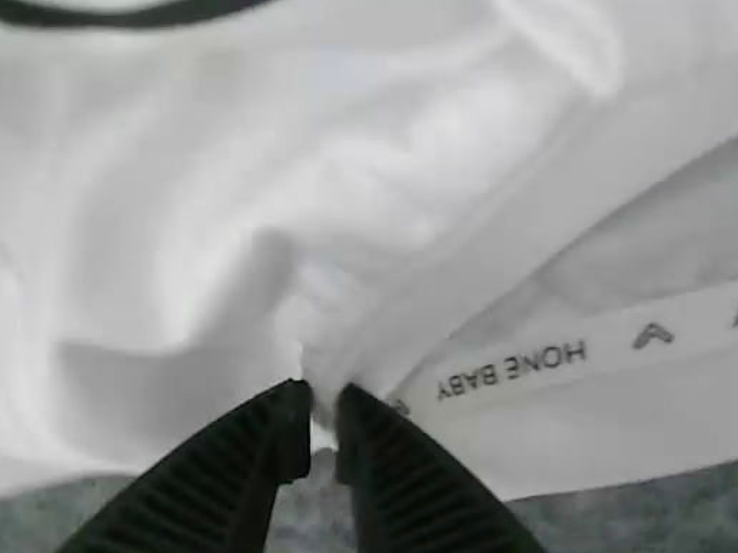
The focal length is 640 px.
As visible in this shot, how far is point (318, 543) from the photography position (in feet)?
0.583

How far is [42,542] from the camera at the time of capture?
0.198m

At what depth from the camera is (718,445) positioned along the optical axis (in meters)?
0.133

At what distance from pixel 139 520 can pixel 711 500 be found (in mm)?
124

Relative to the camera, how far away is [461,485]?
0.098 metres

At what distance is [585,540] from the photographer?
0.161 meters

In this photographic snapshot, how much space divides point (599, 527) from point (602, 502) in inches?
0.42

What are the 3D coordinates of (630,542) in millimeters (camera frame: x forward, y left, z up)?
(159, -65, -66)

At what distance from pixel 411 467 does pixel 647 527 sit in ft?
0.277

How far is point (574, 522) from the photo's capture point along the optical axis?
0.157 m

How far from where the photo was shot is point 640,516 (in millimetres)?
152

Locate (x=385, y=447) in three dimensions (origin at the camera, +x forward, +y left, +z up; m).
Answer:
(0.109, -0.003, -0.029)

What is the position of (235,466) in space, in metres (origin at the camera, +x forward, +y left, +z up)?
(0.101, 0.021, -0.030)

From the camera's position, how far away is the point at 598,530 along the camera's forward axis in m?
0.158

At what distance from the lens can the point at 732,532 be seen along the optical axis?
0.498 ft
